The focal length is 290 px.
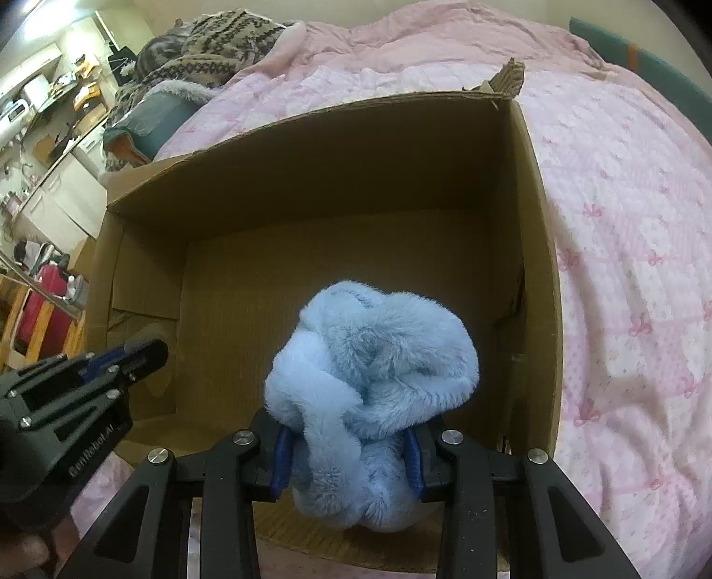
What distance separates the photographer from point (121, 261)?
0.598 ft

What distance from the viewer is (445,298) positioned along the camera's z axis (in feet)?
0.582

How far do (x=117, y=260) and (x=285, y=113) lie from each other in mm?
444

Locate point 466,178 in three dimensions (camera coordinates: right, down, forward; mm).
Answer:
(63, -64, 148)

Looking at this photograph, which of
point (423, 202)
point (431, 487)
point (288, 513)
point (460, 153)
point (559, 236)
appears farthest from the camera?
point (559, 236)

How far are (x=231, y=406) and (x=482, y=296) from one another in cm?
20.4

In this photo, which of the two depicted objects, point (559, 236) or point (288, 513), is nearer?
point (288, 513)

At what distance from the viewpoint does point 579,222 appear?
21.2 cm

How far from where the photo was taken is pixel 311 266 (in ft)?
0.691

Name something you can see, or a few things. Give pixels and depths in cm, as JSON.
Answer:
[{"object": "box", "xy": [304, 122], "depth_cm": 11.4}, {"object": "fluffy light-blue plush toy", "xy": [370, 375], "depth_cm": 8.6}]

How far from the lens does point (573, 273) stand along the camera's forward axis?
0.197 meters

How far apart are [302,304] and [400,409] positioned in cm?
14.0

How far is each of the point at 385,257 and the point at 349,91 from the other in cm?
54.4

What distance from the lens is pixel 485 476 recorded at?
0.056 meters

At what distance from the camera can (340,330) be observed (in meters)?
0.092

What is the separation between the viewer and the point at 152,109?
1.250 feet

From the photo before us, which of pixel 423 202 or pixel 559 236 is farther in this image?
pixel 559 236

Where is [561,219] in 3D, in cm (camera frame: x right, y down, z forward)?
(19.6, -7.1, 21.9)
